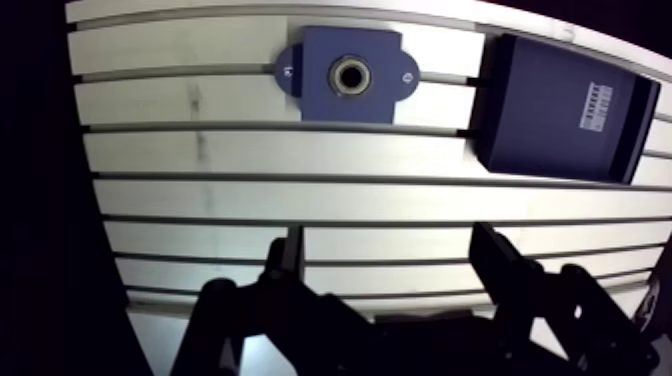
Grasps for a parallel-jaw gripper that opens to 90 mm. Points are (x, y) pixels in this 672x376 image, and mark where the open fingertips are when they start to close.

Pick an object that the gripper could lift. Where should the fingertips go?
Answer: [[292, 70], [402, 75]]

